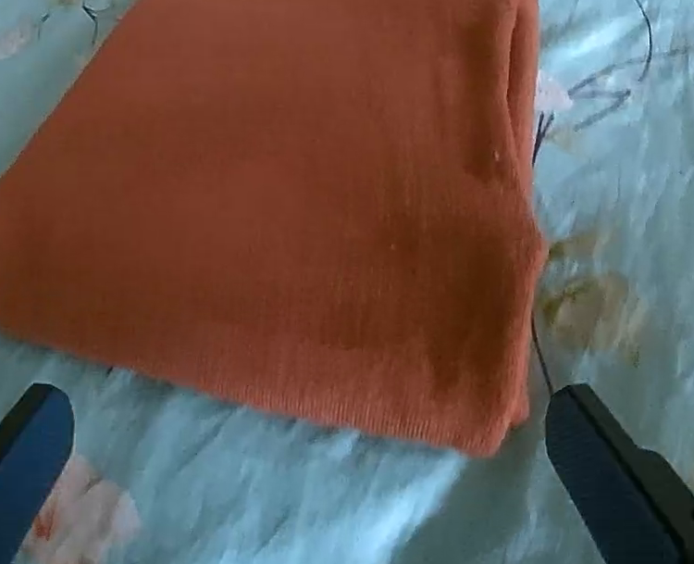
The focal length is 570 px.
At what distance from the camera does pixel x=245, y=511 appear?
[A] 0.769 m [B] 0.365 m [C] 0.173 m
[C]
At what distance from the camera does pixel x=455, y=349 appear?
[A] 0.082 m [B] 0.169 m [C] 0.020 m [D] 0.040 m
[B]
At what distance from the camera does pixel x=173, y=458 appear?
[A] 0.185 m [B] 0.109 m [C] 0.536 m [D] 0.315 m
[A]
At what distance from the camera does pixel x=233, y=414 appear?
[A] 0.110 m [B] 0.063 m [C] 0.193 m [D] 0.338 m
[C]
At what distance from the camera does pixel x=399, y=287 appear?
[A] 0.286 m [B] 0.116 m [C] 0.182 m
[C]
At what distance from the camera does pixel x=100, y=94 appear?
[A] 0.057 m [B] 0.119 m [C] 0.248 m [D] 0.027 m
[C]
